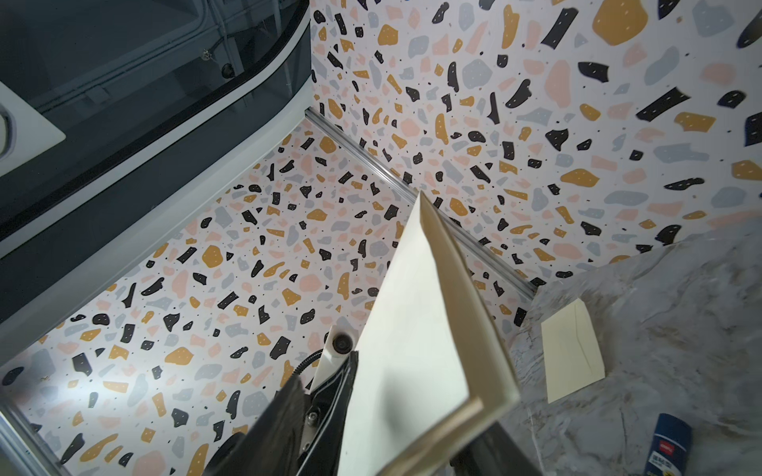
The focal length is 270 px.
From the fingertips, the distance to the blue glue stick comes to 0.409 meters.
